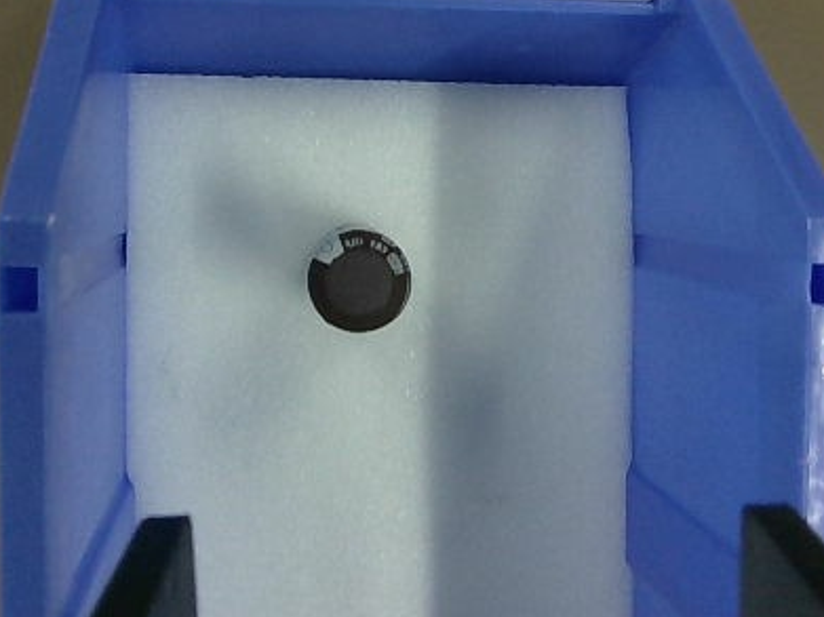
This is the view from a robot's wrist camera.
Work out how much the end effector should move sideways and vertically to point at the blue bin at (742, 232). A rough figure will do.
Answer:
Right 4 inches, then up 1 inch
What is the distance between the camera and the blue bin at (742, 232)? A rough figure will do.
Answer:
11 inches
